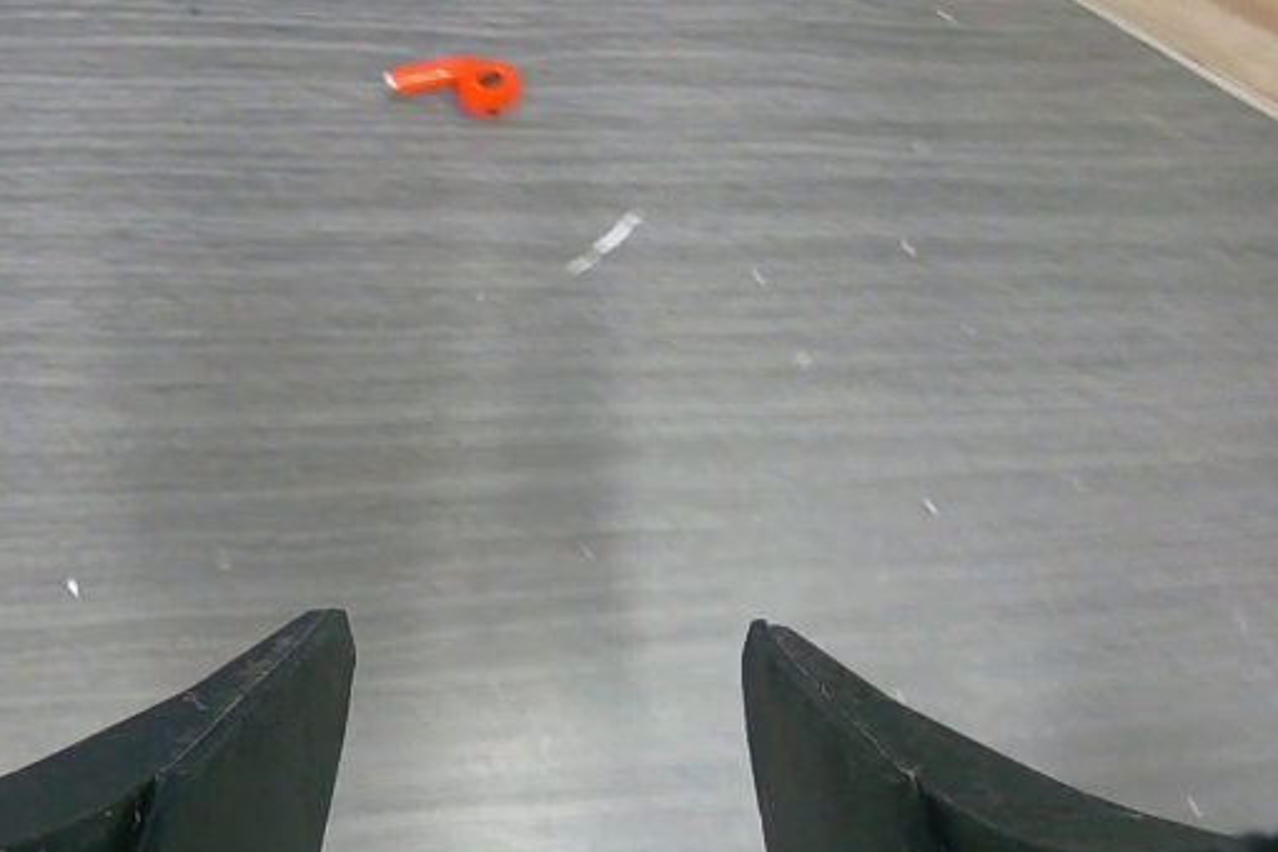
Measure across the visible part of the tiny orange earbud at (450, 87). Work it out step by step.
Physical size ≈ 3.2 cm
Edges: (389, 87), (519, 87)
Size in pixels = 519 − 389 = 130 px
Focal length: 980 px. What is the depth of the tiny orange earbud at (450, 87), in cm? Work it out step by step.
Depth = focal length × physical size / size in pixels = 980 × 3.2 / 130 = 24.1 cm
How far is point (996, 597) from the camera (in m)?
0.271
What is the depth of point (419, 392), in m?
0.249
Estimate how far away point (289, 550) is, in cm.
24.7
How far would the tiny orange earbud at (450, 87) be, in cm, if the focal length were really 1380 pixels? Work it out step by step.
Depth = focal length × physical size / size in pixels = 1380 × 3.2 / 130 = 34.0 cm
